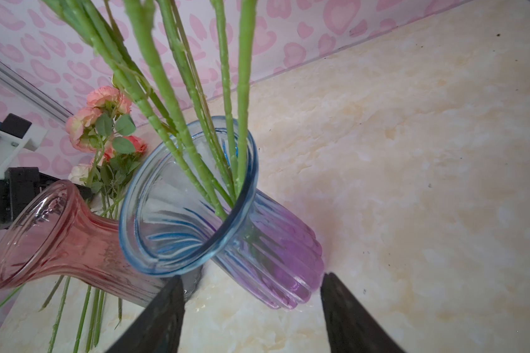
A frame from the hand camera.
Q1. The vase at pixel (262,245) sits on which side of the fingers, left or right?
A1. right

